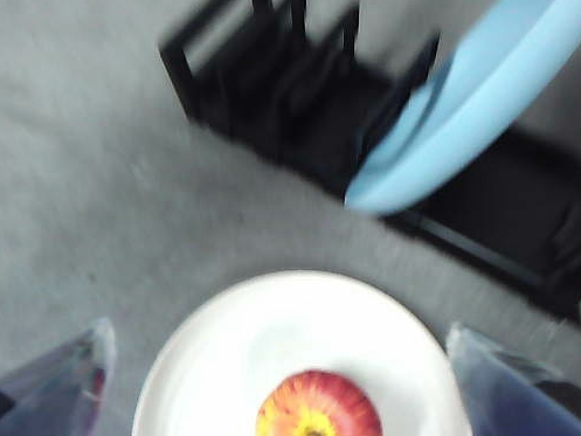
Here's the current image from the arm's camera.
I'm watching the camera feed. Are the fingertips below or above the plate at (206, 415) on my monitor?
above
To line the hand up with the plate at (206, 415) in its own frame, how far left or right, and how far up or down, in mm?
left by 49; down by 157
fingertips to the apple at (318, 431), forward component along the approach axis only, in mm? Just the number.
102
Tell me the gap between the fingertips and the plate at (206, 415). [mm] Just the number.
228
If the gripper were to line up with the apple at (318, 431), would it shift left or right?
right
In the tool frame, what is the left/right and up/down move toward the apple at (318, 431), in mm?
right by 18; down by 120
